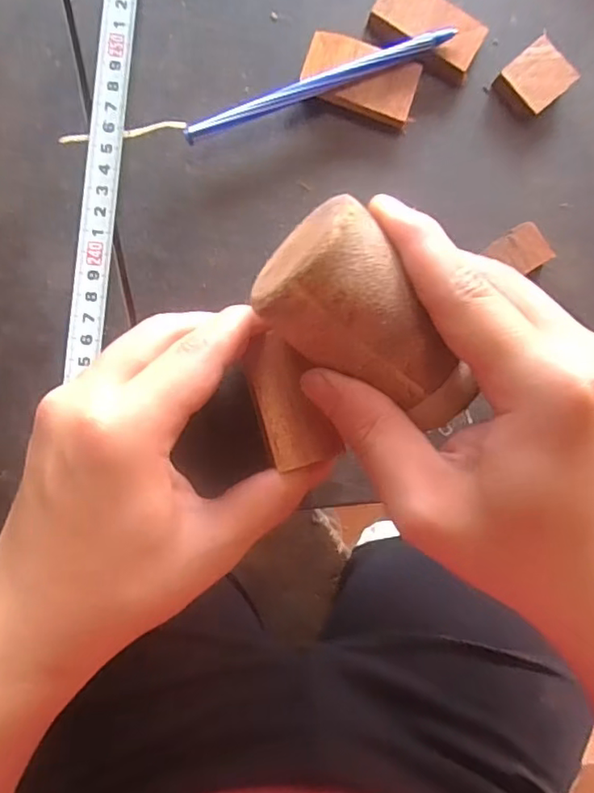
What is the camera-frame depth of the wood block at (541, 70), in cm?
29.2
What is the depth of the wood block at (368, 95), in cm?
28.2
